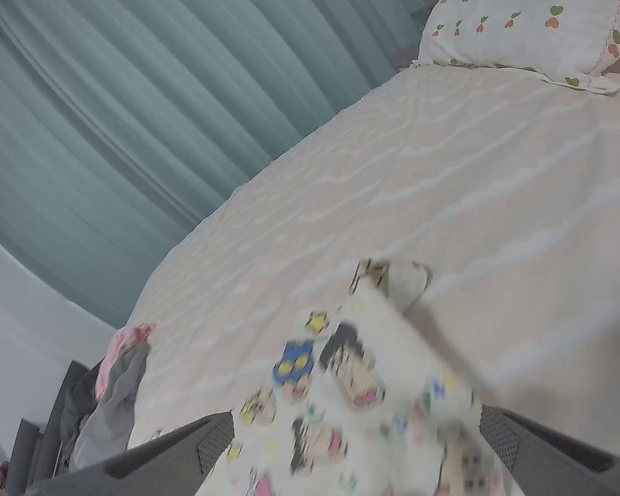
Q: Check whether the distance from the camera to the spot at x=356, y=378 is below 3 in.
A: no
Q: Which is the far one, the spot at x=241, y=57 or the spot at x=363, y=486?
A: spot at x=241, y=57
Q: How far away does the spot at x=313, y=243 sit from the point where this was shot? Use inches. Just the number.
A: 14
Q: Where along the depth axis is the spot at x=578, y=222, counting from the camera? Use inches. Just the number.
A: 5
Q: I'm trying to tell which is farther from the camera, the spot at x=313, y=95 or the spot at x=451, y=84.
A: spot at x=313, y=95
